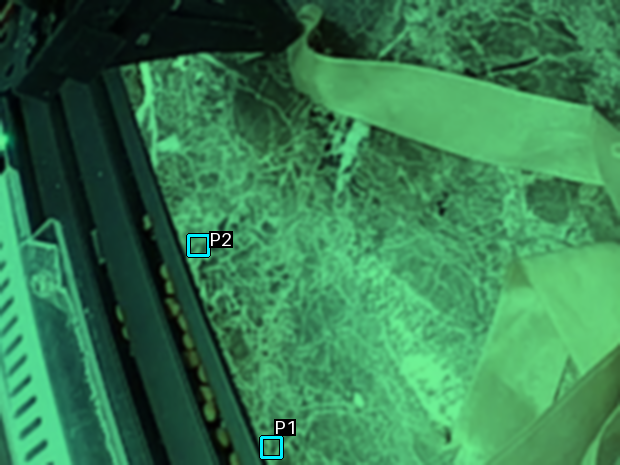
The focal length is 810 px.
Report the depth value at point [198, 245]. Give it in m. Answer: 0.313 metres
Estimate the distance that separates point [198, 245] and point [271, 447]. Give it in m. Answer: 0.086 metres
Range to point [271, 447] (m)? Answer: 0.270 metres
